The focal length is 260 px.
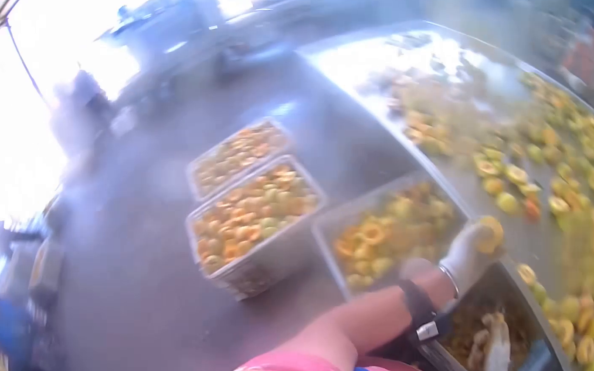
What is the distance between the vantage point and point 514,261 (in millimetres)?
400

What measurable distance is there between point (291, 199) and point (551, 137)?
1003 millimetres

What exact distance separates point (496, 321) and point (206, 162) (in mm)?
1264

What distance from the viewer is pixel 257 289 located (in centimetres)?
98.2

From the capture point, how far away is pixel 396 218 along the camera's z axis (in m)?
0.743

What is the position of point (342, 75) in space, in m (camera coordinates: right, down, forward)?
(0.217, -0.564, 1.227)

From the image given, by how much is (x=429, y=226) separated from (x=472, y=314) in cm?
31.1

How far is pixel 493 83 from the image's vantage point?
0.810m

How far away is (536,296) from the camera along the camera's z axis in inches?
12.75

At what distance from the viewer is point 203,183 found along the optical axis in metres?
1.134

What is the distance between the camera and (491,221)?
0.353m

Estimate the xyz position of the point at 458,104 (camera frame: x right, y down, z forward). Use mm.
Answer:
(570, -312, 775)

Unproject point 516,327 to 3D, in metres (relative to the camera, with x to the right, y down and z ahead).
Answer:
(0.691, 0.433, 0.509)

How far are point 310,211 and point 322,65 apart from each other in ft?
3.203

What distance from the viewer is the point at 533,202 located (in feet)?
1.525

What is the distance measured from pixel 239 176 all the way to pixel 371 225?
2.013ft

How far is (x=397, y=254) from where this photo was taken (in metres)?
0.662
